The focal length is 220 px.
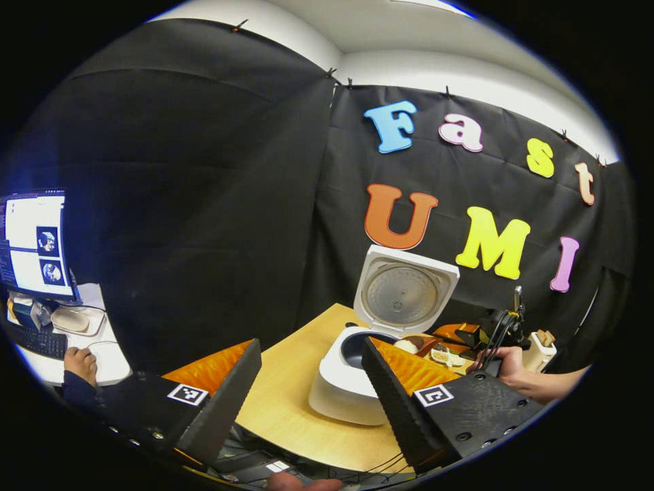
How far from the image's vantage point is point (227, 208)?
67.5 centimetres

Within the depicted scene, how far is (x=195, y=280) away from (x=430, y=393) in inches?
29.85

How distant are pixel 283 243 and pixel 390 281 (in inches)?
21.03

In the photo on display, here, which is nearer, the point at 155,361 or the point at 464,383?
the point at 464,383

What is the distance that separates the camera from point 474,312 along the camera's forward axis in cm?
74.4

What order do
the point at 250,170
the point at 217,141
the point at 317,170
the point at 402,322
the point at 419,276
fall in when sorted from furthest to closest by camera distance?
the point at 317,170 > the point at 250,170 > the point at 217,141 > the point at 402,322 > the point at 419,276

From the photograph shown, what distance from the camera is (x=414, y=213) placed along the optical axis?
2.809 feet

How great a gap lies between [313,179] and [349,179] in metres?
0.166

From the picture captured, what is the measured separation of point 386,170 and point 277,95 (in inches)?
23.66

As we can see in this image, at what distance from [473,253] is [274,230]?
827 mm

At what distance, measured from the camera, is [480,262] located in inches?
29.19

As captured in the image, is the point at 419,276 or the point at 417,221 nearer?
the point at 419,276

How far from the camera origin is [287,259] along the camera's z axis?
923 mm

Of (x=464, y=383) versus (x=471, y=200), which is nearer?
(x=464, y=383)

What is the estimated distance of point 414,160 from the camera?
83.7cm

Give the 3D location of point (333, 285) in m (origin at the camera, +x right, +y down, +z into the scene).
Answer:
(0.031, 0.214, 1.010)

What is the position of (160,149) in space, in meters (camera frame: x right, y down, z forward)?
(-0.481, -0.323, 0.433)

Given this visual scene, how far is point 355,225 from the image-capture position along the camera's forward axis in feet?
3.102

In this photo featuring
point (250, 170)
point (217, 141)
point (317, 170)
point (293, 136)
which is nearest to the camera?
point (217, 141)

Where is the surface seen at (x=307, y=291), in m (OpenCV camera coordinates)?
(-0.094, 0.257, 1.043)

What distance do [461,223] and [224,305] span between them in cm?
101.8

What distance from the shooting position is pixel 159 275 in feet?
1.746

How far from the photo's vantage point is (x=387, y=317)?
0.512m
